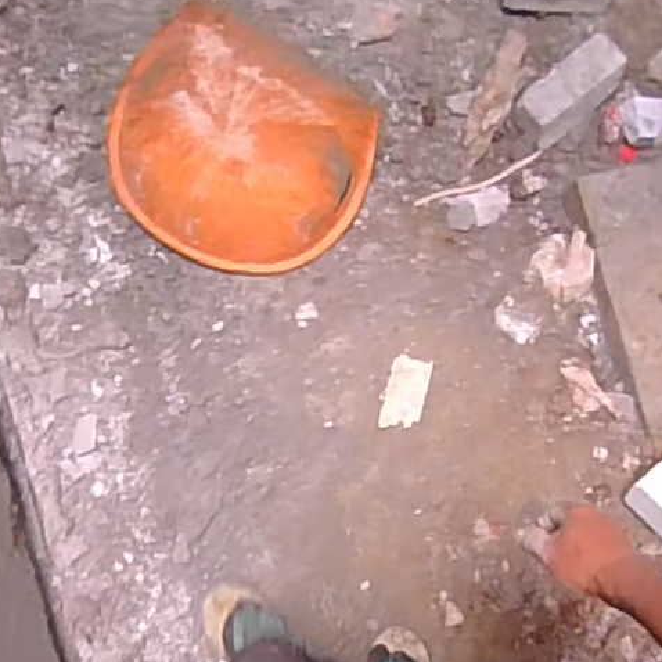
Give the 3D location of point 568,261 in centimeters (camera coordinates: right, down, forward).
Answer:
(40.0, -10.7, 132.3)

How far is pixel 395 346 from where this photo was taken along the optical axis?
1.30 m

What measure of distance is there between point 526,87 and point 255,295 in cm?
58.3

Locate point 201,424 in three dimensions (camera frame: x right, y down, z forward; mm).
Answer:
(-202, 157, 1255)

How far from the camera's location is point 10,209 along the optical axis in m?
1.36

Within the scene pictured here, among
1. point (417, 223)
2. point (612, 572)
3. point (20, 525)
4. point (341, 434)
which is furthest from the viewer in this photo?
point (417, 223)

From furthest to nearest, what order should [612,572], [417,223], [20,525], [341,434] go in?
[417,223] > [341,434] > [20,525] > [612,572]

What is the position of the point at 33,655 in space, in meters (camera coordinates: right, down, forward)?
(-0.395, 0.437, 1.017)

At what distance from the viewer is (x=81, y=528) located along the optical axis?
123.5 cm

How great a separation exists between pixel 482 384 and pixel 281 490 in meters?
0.37

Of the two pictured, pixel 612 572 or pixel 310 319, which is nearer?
pixel 612 572

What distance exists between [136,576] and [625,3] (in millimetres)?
1260

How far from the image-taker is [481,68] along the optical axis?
1440 mm

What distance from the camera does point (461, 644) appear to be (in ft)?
3.85

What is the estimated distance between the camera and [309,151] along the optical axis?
122.0 centimetres

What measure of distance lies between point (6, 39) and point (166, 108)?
14.20 inches

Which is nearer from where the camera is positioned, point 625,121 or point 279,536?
point 279,536

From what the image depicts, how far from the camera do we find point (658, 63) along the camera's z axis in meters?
1.47

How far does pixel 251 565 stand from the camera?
121.4 cm

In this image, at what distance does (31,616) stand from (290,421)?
1.534ft

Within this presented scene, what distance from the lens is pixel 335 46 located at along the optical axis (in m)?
1.43

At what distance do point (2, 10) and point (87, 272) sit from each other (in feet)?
1.42
